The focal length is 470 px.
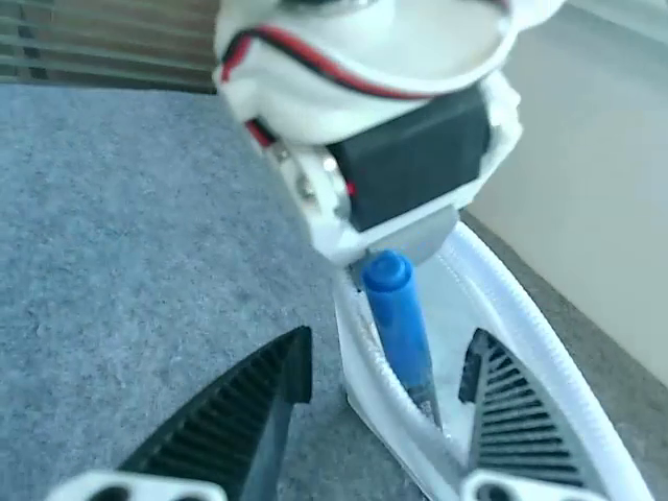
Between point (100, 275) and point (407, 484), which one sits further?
point (100, 275)

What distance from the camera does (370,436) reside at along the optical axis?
29.4 centimetres

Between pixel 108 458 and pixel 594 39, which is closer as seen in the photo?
pixel 108 458

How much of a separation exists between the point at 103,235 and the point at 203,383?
15.3 centimetres

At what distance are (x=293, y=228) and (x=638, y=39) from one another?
333mm

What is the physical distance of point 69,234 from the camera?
0.352 meters

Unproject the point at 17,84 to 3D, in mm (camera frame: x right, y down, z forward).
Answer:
(-368, -187, 525)

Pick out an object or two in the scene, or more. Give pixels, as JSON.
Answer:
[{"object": "blue pen", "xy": [402, 329]}]

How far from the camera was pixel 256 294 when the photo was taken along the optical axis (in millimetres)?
359

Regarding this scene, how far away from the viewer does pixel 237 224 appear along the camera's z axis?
1.373 ft

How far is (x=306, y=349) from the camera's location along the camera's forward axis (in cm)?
12.3

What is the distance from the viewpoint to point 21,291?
301mm

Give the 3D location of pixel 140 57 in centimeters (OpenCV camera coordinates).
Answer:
(-26.3, -24.7, 60.4)

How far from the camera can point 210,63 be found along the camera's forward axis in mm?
638

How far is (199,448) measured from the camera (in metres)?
0.084

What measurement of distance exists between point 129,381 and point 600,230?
0.415 meters

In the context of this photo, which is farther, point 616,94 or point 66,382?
point 616,94

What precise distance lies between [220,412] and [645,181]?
0.432 metres
